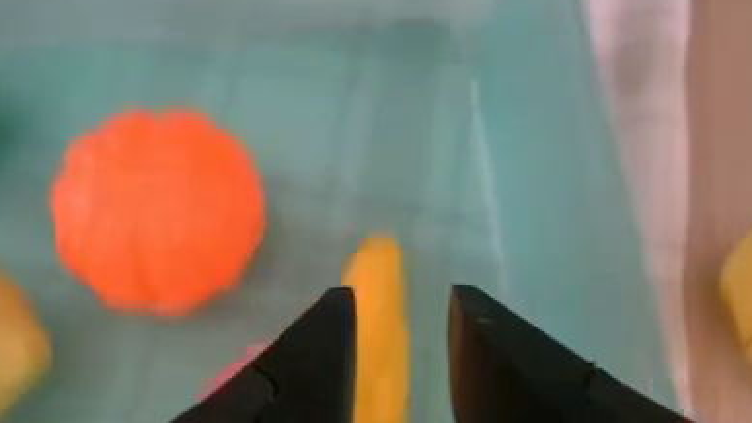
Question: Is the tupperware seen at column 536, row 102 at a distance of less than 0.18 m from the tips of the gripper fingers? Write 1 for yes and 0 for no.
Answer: 1

